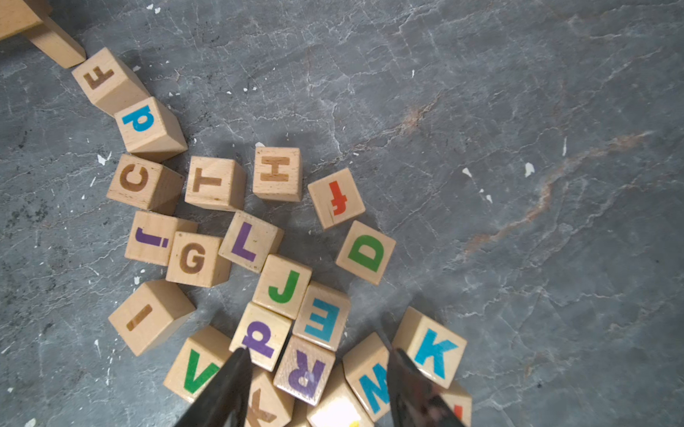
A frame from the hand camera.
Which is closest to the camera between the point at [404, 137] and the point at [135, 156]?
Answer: The point at [135, 156].
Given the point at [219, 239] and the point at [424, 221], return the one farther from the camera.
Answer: The point at [424, 221].
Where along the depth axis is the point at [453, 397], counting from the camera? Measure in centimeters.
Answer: 15.7cm.
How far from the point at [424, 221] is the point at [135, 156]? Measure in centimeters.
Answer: 20.7cm.
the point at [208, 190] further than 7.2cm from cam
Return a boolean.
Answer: True
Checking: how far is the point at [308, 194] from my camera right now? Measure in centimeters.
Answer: 19.3cm.
